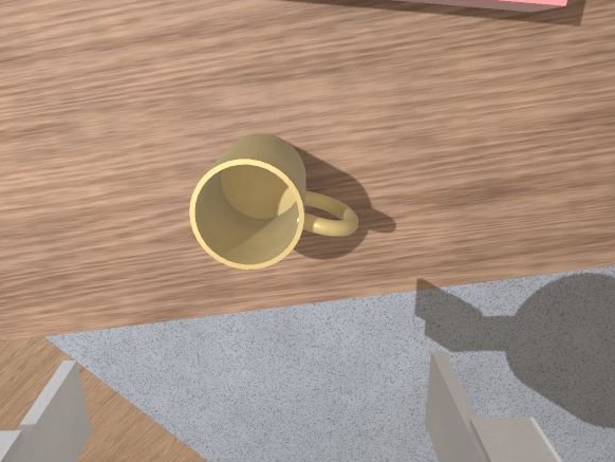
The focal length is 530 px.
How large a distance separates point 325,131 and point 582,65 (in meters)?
0.18

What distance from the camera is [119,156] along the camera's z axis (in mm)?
389

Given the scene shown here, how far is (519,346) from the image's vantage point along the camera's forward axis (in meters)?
0.44

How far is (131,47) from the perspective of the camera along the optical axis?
0.36 metres

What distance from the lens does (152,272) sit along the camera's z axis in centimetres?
41.8

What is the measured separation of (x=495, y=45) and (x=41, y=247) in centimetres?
36.4

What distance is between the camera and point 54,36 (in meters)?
0.36

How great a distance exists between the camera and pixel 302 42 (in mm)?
364

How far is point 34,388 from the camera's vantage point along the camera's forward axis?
1521 millimetres

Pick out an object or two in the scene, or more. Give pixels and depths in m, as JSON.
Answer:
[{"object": "mug", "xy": [260, 204], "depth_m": 0.396}]

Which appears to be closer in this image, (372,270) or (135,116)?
(135,116)

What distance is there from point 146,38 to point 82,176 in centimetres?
11.1

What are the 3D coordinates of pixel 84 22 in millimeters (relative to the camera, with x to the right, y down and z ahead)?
(-150, -140, 361)

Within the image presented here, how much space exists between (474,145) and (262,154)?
164mm

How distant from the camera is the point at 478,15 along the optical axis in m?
0.36

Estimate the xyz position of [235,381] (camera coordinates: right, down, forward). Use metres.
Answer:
(-0.062, 0.129, 0.451)

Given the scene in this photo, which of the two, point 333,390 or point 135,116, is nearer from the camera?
point 135,116
